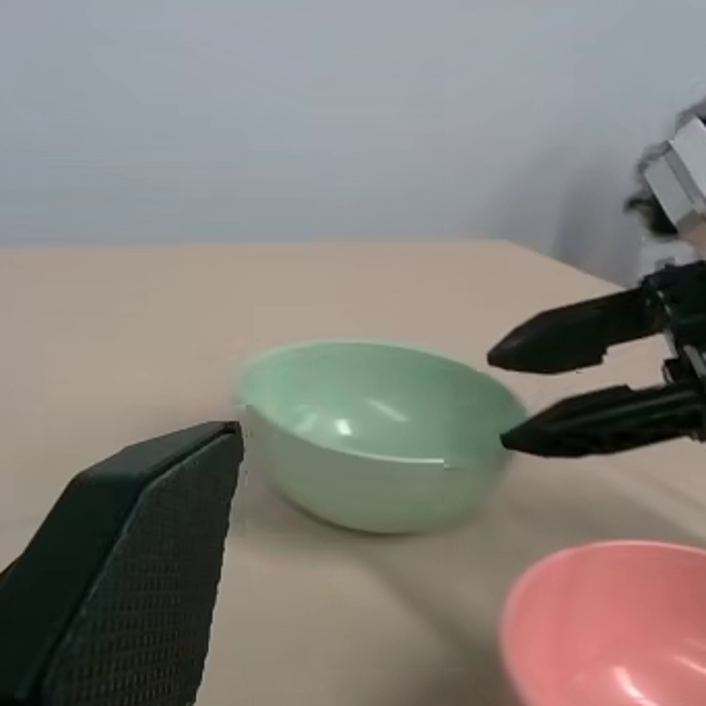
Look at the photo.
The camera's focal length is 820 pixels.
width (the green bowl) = 115 millimetres
